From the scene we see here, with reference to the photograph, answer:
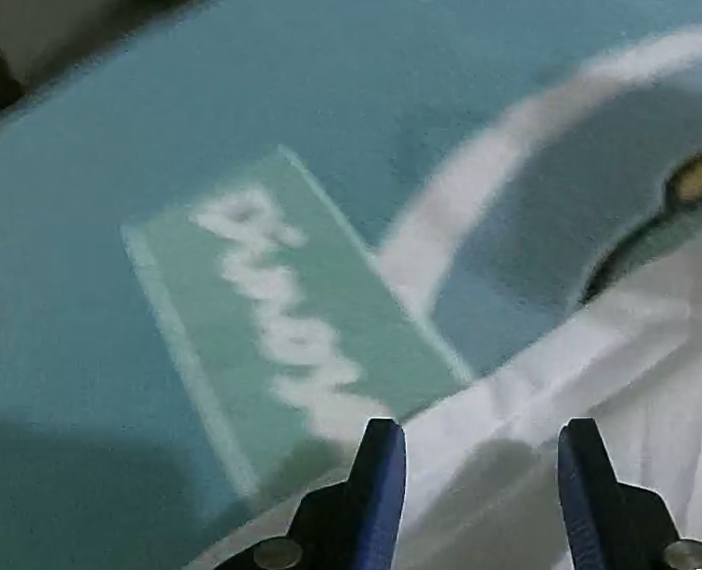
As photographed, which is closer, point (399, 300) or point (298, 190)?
point (399, 300)

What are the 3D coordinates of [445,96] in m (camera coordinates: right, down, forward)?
(0.032, -0.067, 0.214)

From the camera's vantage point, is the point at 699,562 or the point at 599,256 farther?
the point at 599,256

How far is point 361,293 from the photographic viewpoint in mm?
177

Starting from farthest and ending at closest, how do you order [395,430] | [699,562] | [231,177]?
[231,177], [395,430], [699,562]

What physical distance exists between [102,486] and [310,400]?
0.065 meters

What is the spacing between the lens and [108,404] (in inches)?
6.85

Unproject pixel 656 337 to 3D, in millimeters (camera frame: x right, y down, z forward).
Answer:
(78, 14, 148)

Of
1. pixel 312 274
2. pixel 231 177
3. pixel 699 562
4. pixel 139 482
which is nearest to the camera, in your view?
pixel 699 562

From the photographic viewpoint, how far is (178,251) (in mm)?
200

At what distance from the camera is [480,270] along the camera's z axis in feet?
0.568

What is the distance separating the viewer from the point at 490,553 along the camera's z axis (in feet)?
0.425

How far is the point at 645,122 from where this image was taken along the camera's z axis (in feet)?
0.625

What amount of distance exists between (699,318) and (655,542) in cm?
9.3

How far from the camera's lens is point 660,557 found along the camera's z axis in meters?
0.070

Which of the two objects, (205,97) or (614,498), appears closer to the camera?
(614,498)

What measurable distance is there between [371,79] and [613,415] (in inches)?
5.93

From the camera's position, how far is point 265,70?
9.58 inches

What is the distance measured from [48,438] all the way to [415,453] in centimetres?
11.1

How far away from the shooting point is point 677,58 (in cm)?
20.5

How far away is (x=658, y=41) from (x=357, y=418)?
7.20 inches

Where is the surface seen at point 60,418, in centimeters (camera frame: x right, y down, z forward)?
(-9.0, 3.9, 17.4)

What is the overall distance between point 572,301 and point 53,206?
19.2cm
